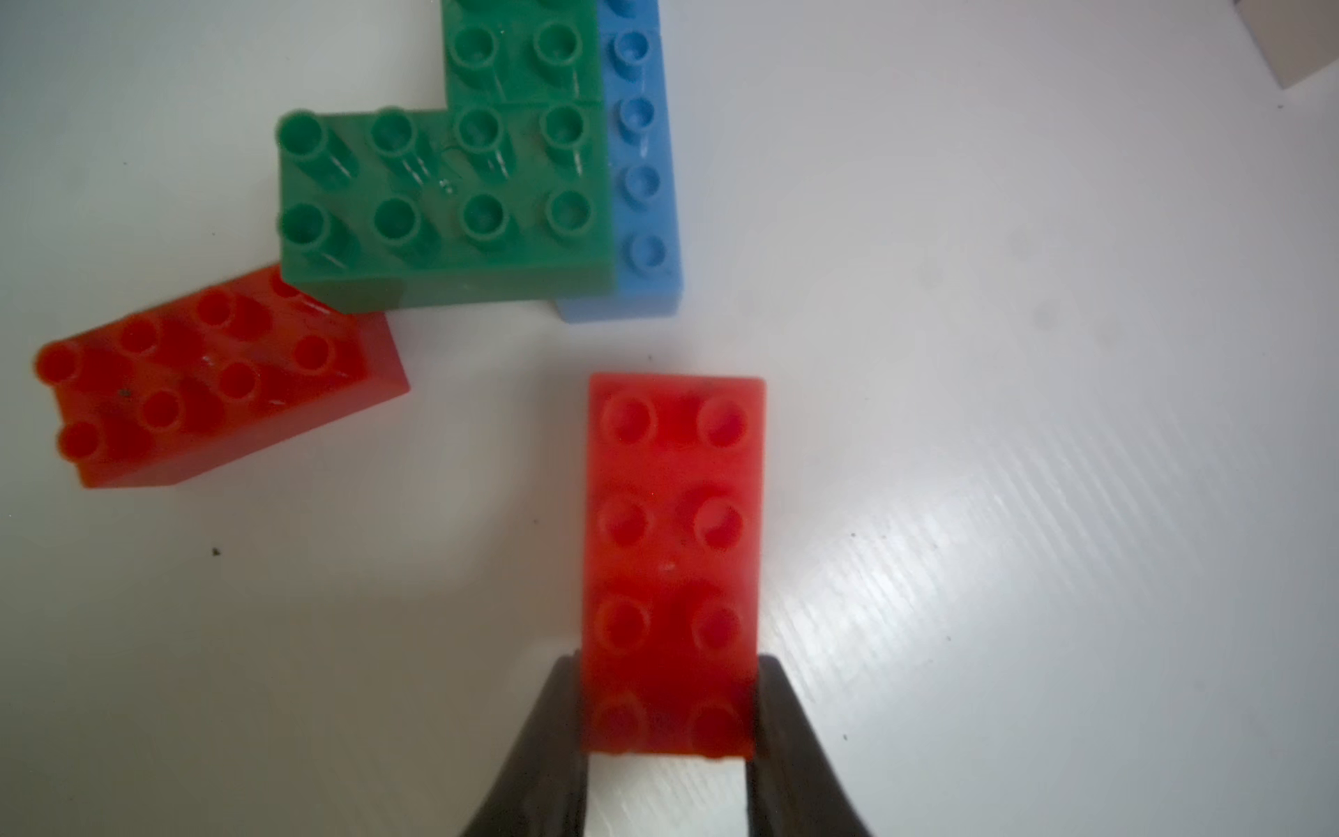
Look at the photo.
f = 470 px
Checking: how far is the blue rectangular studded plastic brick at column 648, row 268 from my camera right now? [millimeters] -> ~109 millimeters
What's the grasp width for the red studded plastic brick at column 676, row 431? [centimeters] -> ~3.1 centimeters
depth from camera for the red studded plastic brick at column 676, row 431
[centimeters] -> ~8.5 centimeters
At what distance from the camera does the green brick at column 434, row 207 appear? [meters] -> ~0.093 meters
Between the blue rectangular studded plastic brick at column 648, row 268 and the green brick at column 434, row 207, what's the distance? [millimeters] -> ~45 millimeters
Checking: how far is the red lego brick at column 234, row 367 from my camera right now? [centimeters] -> ~10.3 centimeters
